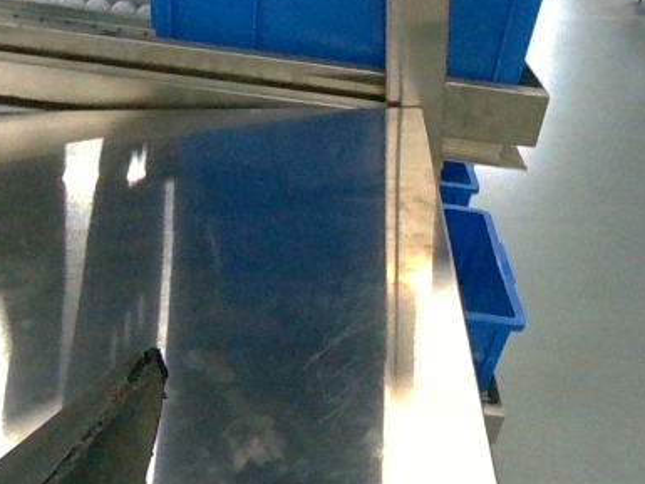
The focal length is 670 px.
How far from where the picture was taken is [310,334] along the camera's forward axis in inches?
16.74

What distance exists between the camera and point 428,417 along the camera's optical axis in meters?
0.362

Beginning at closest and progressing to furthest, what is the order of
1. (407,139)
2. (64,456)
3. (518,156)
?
(64,456)
(407,139)
(518,156)

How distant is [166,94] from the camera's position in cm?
76.3

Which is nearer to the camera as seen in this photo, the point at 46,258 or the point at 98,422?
the point at 98,422

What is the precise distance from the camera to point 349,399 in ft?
1.234

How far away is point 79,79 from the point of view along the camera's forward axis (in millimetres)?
758

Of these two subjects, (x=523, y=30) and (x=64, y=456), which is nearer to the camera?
(x=64, y=456)

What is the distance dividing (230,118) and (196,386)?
40.0 centimetres

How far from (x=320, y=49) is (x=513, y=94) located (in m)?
0.238

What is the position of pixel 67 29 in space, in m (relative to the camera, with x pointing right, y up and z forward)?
(-0.291, 0.245, 0.776)

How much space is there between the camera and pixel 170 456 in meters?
0.350

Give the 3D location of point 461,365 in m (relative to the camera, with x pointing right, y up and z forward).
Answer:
(0.082, -0.073, 0.394)

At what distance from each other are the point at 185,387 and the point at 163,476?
0.060 meters

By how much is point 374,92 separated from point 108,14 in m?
0.425

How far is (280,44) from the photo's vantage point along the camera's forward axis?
2.645 feet

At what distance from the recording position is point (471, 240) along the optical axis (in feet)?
4.375
